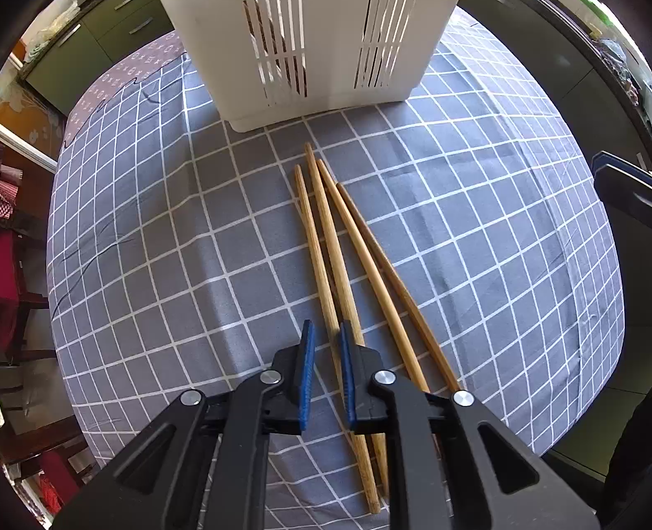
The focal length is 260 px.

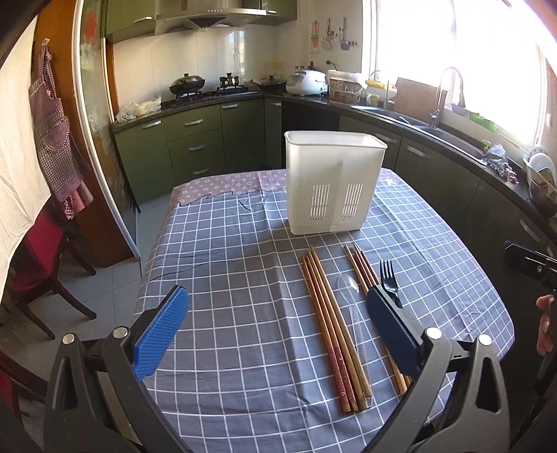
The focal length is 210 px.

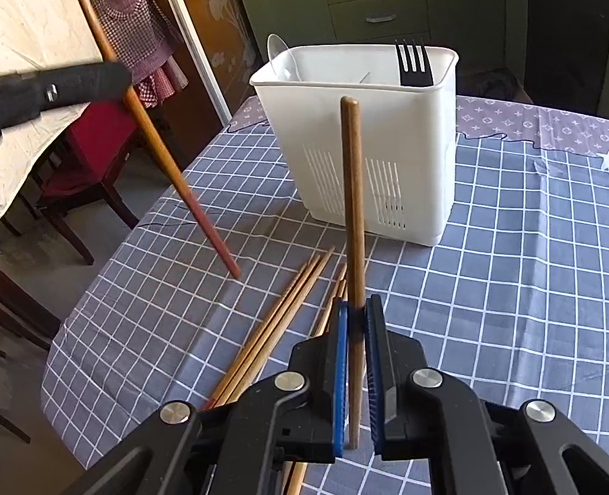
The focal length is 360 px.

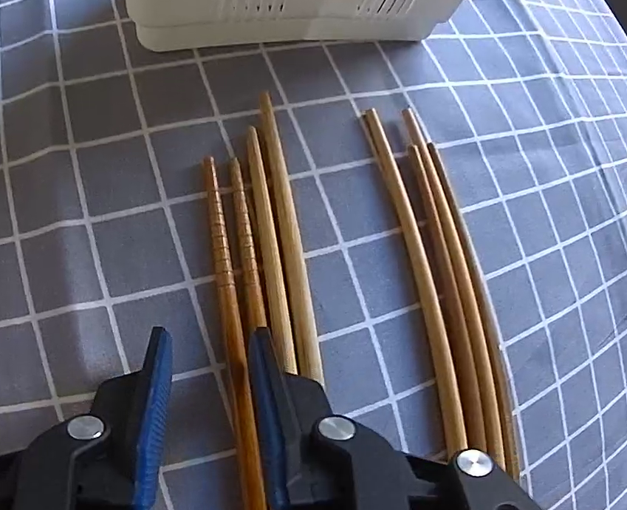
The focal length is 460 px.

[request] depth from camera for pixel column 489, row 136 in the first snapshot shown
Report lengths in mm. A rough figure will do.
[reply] about 154 mm
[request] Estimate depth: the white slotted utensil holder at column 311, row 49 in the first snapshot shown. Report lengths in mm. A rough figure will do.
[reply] about 92 mm
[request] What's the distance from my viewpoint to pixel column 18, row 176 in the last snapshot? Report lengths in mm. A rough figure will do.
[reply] about 128 mm
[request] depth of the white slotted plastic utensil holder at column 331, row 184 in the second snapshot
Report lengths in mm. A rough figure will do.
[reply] about 295 mm
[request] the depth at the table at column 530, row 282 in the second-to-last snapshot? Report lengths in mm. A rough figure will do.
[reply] about 252 mm
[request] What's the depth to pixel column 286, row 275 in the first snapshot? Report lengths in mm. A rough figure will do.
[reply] about 137 mm
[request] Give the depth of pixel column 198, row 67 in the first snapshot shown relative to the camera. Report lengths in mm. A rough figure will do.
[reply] about 84 mm
